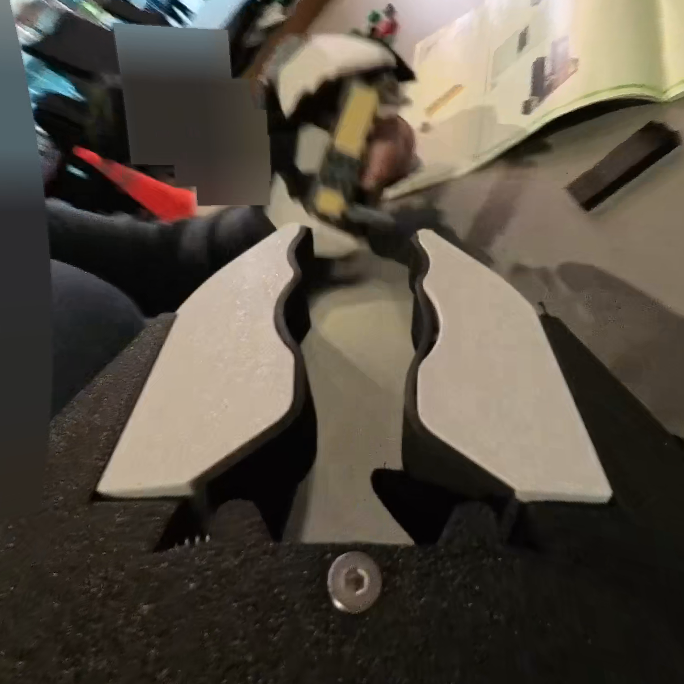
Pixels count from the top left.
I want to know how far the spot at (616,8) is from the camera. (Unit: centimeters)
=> 21.7 centimeters
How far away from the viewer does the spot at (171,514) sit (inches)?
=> 2.6 inches
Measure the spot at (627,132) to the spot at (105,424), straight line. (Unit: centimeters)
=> 25.4 centimeters
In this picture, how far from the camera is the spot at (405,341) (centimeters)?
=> 27.6 centimeters
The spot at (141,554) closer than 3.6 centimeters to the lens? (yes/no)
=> No
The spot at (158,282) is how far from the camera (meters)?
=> 0.410 meters
